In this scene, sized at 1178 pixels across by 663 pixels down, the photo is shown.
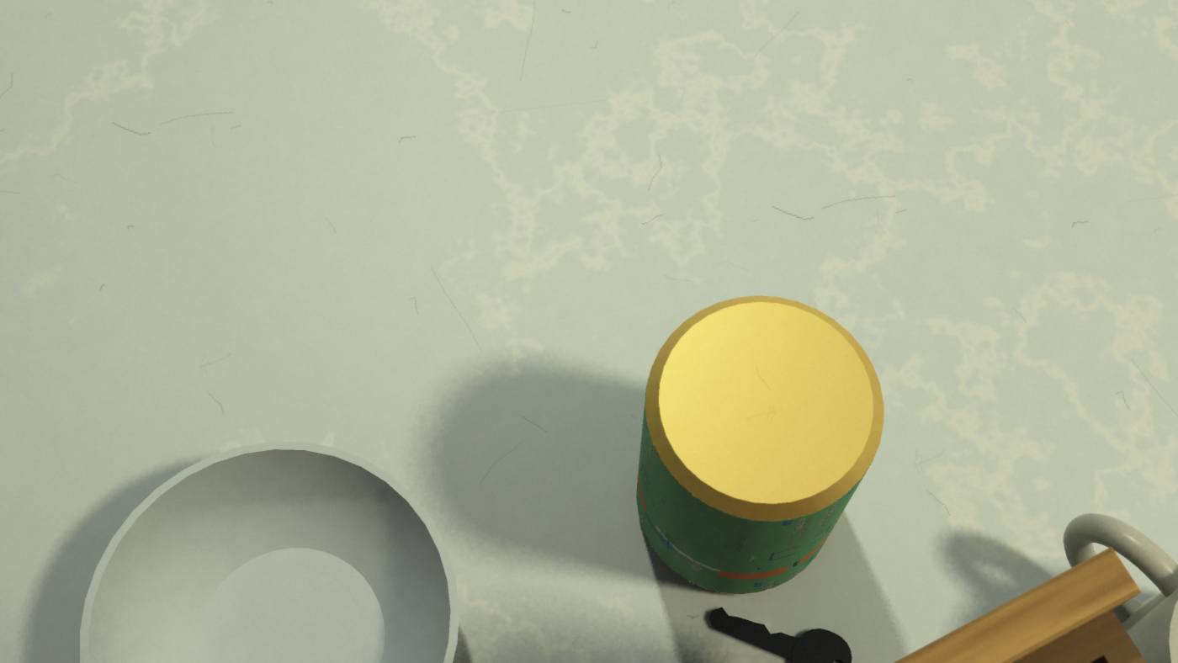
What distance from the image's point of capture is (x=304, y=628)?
52.1 cm

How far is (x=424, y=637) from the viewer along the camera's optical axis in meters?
0.504

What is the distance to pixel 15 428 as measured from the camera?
555 mm

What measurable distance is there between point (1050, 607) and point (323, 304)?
1.094 ft

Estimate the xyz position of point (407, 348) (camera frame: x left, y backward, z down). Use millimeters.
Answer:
(72, -568, 7)

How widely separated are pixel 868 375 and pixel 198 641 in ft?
0.850

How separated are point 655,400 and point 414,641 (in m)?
0.138

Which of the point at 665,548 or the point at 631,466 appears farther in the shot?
the point at 631,466

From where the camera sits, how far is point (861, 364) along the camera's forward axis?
446 millimetres

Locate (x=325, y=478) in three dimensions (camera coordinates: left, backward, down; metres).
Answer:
(0.095, -0.519, 0.053)

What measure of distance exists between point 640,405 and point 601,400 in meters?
0.016

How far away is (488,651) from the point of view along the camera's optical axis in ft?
1.712

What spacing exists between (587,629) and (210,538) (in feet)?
0.464

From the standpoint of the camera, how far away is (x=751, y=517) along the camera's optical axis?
1.415 feet

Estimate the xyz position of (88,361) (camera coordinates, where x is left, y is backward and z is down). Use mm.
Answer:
(197, -566, 12)

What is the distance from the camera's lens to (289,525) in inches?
20.87

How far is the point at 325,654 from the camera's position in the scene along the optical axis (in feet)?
1.698

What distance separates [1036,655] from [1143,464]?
235mm

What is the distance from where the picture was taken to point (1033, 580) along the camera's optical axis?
1.742 feet
